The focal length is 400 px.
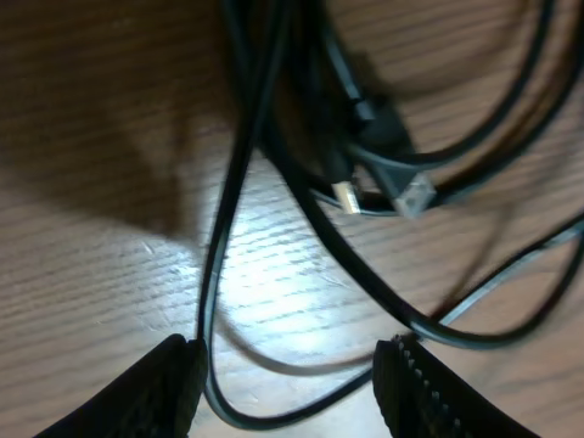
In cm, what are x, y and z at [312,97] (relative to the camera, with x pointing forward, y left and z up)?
(10.0, -0.5, 3.1)

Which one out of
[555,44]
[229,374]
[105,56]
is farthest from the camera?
[229,374]

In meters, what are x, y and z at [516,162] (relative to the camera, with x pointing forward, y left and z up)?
(0.133, -0.076, 0.019)

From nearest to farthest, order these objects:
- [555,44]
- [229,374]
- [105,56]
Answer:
[105,56]
[555,44]
[229,374]

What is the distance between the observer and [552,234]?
5.88 inches

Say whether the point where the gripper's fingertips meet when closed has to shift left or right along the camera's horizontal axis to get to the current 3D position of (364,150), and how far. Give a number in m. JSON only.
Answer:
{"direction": "right", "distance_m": 0.020}

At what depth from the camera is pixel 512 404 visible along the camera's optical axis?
0.628 feet

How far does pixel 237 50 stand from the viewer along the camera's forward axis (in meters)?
0.097

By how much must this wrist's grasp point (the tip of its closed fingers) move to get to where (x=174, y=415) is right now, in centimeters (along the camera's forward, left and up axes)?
(-1.0, 2.4, -0.9)

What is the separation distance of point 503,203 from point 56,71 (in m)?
0.141

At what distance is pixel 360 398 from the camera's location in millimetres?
167

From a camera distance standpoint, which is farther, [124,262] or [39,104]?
[124,262]

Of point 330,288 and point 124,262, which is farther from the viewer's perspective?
point 330,288

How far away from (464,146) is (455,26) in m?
0.036

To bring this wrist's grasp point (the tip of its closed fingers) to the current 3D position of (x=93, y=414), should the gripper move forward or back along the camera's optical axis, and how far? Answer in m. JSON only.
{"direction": "back", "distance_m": 0.036}

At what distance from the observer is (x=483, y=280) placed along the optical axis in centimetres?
15.2

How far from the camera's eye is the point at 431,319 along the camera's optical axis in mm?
151

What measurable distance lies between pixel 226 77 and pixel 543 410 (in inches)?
8.66

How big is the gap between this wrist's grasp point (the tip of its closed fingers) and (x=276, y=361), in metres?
0.057

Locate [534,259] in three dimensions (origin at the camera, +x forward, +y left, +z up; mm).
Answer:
(153, -94, -16)

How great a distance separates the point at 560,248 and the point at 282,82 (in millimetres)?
127

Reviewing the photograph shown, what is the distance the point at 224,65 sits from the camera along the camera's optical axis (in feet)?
0.332

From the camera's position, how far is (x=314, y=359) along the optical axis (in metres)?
0.152

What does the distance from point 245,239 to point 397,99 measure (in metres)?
0.062

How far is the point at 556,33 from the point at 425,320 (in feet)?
0.335

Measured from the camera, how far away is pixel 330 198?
0.123m

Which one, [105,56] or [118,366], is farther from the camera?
[118,366]
